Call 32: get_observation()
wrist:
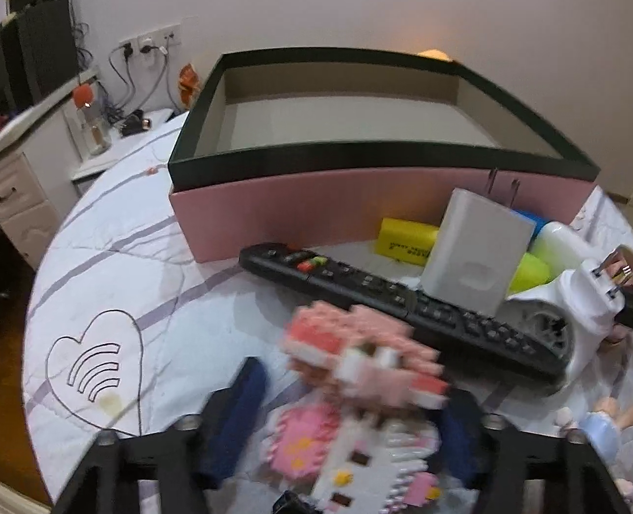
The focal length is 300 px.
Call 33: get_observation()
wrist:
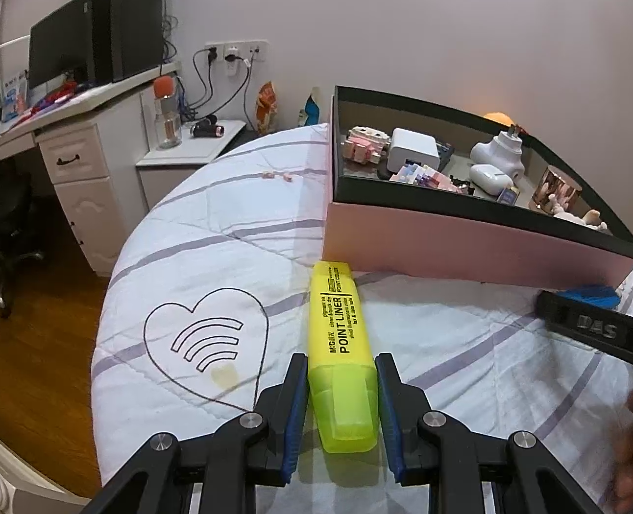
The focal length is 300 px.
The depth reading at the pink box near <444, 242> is sixteen centimetres.
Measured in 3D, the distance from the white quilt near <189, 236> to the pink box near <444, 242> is sixteen centimetres.
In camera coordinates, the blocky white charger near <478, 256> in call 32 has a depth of twelve centimetres.
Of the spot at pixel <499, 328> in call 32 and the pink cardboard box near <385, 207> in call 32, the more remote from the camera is the pink cardboard box near <385, 207> in call 32.
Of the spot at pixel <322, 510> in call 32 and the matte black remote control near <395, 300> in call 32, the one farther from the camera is the matte black remote control near <395, 300> in call 32.
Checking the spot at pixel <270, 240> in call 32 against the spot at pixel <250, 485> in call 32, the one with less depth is the spot at pixel <250, 485> in call 32.
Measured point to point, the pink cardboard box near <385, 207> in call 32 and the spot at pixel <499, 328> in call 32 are eight centimetres apart.
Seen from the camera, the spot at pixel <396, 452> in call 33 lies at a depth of six centimetres.
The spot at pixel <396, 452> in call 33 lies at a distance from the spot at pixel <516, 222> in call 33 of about fifteen centimetres.
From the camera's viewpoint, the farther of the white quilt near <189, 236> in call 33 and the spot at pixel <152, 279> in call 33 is the white quilt near <189, 236> in call 33.
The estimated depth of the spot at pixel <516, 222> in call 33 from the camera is fifteen centimetres.
